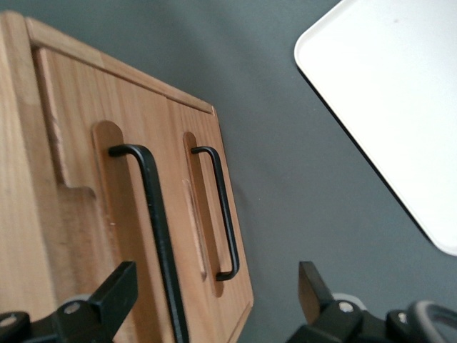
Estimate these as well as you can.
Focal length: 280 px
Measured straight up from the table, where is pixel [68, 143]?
31.2 cm
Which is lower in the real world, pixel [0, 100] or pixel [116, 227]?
pixel [116, 227]
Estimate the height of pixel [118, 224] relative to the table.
28.8 cm
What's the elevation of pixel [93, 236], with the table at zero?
30.7 cm
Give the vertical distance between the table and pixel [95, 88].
27.7 cm
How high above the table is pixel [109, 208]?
29.3 cm
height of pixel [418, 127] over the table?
0.0 cm
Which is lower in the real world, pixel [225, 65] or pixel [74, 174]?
pixel [225, 65]
